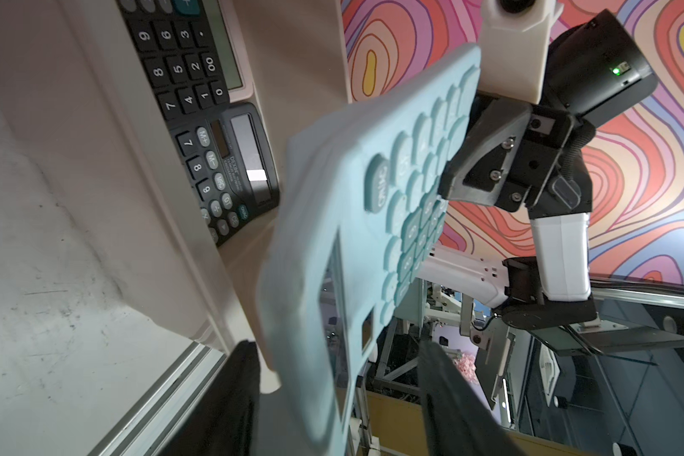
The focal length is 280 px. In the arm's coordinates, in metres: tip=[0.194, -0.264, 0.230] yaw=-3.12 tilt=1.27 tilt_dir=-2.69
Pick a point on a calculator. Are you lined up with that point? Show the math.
Calculator: pixel (217, 131)
Spot straight below the gripper: (355, 358)
Error right in the picture ≈ 0.122 m (as if seen from straight overhead; perspective puts the point's pixel left of the landing spot)
Error up in the picture ≈ 0.098 m
Picture right, in the arm's axes = (cos(yaw), sin(yaw)) = (cos(-3.12), sin(-3.12)) = (-1.000, -0.022)
Picture up, in the arm's axes = (-sin(yaw), cos(yaw)) = (0.022, -1.000)
Move = error right * picture right + error up * picture up = 0.122 * (-1.000, -0.022) + 0.098 * (0.022, -1.000) = (-0.120, -0.101) m
Goal = tip + move = (0.194, -0.264) + (-0.120, -0.101) = (0.074, -0.365) m
Distance to move = sqrt((-0.120)^2 + (-0.101)^2) = 0.157 m
Lined up (within 0.02 m)? 0.157 >= 0.02, so no
